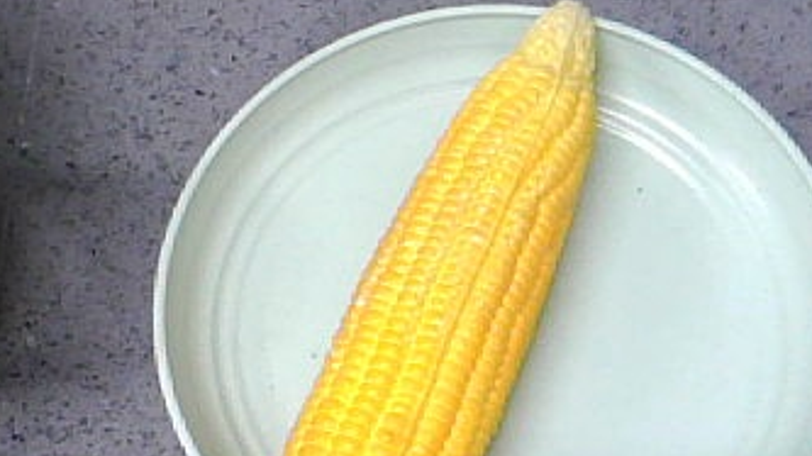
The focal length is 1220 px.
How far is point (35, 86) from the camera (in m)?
0.416
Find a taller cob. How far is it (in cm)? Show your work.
Position in the image: (401, 415)
Edges: (376, 251), (537, 315)
Span in the image = sqrt((537 - 376)^2 + (315 - 251)^2) = 173 px
Real span ≈ 4.6 cm
Depth = focal length * real span / span in the image = 1220 * 4.6 / 173 = 32.4 cm
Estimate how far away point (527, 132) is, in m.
0.330
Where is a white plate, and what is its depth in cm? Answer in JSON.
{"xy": [683, 401], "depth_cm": 34.9}
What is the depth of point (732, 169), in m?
0.363
